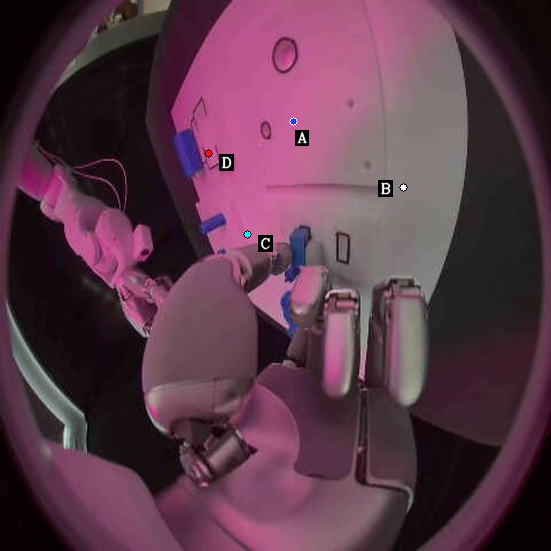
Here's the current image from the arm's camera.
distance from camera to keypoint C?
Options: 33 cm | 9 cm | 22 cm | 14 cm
22 cm
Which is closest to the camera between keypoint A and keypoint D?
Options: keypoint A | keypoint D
keypoint A
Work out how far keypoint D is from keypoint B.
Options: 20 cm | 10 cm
20 cm
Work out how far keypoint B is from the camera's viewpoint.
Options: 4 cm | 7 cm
7 cm
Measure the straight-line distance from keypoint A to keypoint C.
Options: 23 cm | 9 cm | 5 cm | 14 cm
14 cm
